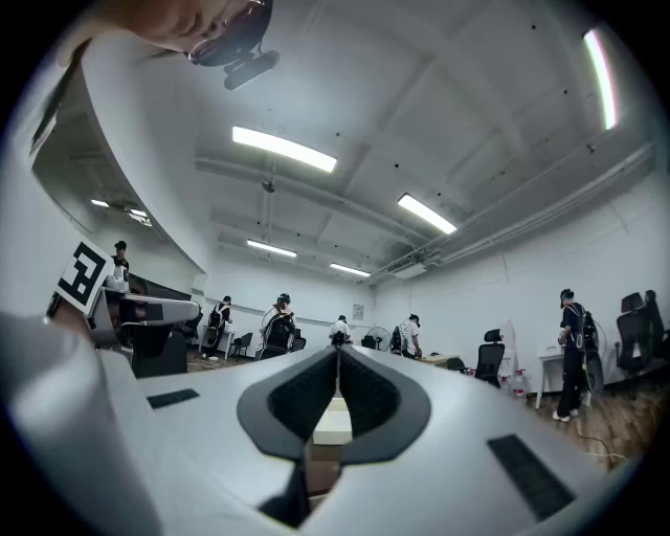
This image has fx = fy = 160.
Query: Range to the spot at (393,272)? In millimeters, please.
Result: 4302 millimeters.
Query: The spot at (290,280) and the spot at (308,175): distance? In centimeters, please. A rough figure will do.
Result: 333 centimeters.
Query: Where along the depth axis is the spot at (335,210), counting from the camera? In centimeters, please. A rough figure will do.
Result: 296 centimeters.
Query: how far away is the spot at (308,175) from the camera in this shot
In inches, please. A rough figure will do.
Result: 103 inches.
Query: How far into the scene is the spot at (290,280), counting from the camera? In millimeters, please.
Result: 5013 millimeters.
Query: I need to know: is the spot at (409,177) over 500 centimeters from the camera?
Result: No.
